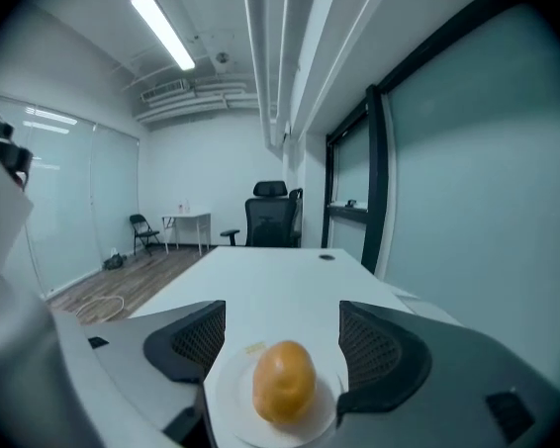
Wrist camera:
Question: Where along the depth axis is the spot at (193, 135), counting from the camera? Use meters. Just the number.
Answer: 2.63

Question: Camera-to-spot at (289, 134) range? Use meters. Just the number.
Answer: 2.25

Question: how far is it the spot at (193, 135) to the spot at (299, 270)
Use meters. Just the number.
Answer: 3.48

Question: Please give distance of the spot at (220, 245) from the spot at (227, 282). Use meters. Just the number.
Answer: 2.84

Question: How far is the spot at (220, 245) from me, looking through this camera? Use meters. Just the number.
Answer: 3.01

Question: which is deeper the spot at (344, 219) or the spot at (227, 282)
Answer: spot at (344, 219)

Question: What's the range from the camera to the spot at (299, 270)? Use meters. Just the number.
Answer: 0.49

